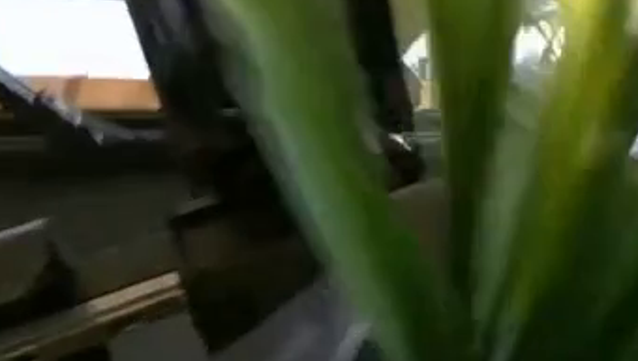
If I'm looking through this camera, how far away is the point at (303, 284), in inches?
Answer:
about 5.6in
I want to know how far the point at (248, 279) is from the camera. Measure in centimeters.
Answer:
about 14.3cm
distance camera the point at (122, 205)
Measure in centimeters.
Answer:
about 51.4cm
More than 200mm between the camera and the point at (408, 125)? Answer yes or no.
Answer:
no
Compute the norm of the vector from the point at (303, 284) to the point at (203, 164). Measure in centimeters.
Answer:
about 4.3cm
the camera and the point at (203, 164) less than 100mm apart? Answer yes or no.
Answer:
no
